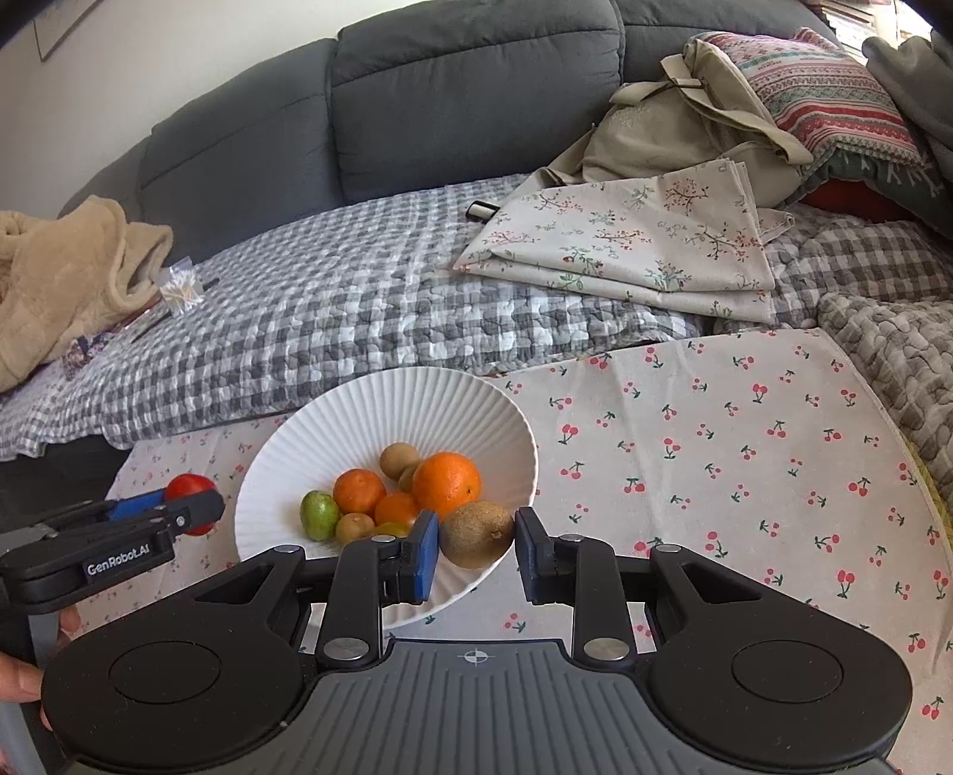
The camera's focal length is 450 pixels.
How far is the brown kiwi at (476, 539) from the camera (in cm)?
13.9
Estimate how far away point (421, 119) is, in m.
0.690
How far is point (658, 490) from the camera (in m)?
0.274
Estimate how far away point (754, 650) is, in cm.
5.0
